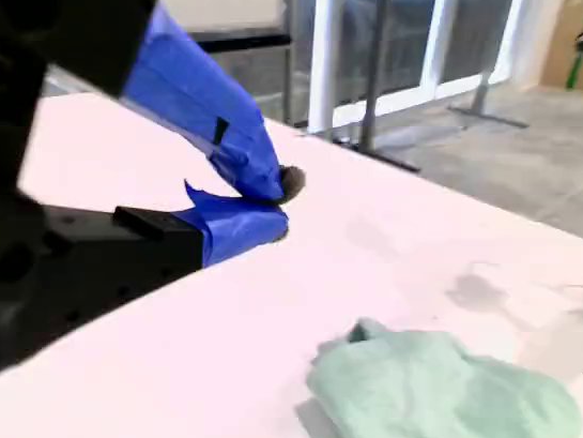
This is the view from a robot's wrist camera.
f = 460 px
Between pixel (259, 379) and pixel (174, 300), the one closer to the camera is pixel (259, 379).
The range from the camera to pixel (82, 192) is 49.7 centimeters.
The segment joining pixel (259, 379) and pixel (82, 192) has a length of 32.0 centimeters.
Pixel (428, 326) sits 30.2 centimeters from the camera.
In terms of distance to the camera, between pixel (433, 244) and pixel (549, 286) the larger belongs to pixel (433, 244).
